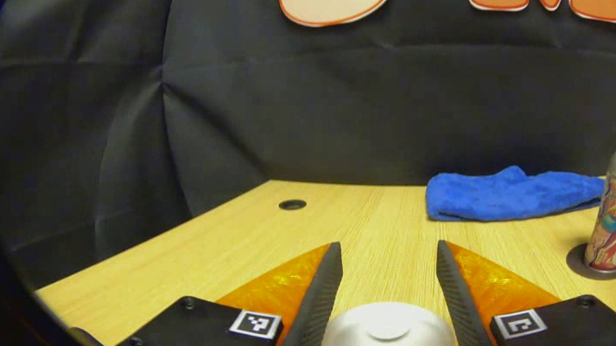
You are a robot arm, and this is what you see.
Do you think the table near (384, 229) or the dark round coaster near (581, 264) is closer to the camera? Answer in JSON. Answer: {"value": "dark round coaster"}
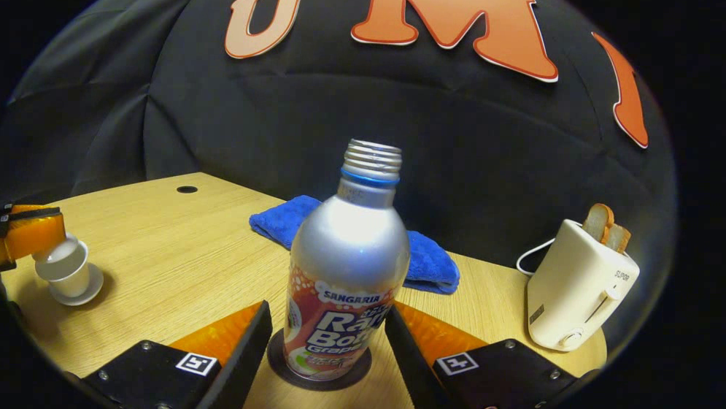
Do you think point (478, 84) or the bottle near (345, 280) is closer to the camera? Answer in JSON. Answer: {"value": "bottle near (345, 280)"}
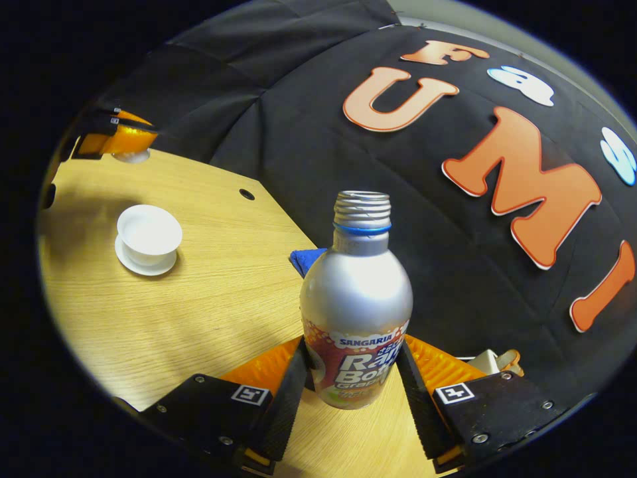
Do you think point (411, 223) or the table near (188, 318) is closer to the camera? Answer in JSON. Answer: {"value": "table near (188, 318)"}
